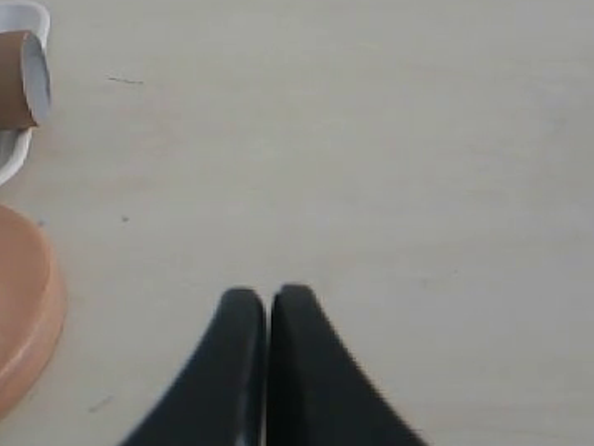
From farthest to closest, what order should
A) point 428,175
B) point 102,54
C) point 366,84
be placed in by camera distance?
point 102,54
point 366,84
point 428,175

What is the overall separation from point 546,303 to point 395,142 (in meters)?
0.116

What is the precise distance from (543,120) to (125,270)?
0.718 feet

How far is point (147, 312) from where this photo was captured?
341 millimetres

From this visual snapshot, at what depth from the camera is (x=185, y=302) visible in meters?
0.344

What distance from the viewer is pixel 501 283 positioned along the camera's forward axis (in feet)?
1.119

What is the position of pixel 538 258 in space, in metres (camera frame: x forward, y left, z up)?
(0.349, -0.100, -0.014)

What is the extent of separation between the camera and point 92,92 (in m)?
0.460

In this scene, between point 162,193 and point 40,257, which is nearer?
point 40,257

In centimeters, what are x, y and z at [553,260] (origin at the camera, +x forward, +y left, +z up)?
(34.8, -10.6, -1.5)

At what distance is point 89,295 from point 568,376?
0.191 metres

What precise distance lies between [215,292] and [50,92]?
16.9 centimetres

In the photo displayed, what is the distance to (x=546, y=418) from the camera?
297mm

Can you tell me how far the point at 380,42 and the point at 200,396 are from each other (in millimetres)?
414

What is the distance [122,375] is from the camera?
319 millimetres

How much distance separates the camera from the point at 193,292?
0.347 metres

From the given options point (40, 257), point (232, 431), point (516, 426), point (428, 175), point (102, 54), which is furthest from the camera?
point (102, 54)

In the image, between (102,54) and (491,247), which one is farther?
(102,54)

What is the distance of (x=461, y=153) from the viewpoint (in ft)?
1.314

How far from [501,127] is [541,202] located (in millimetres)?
56

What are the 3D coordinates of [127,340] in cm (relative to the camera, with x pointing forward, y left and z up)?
(33.2, 6.7, -4.6)

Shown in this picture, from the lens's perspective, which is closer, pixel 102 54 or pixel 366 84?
pixel 366 84

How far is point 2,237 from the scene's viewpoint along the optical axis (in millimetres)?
347
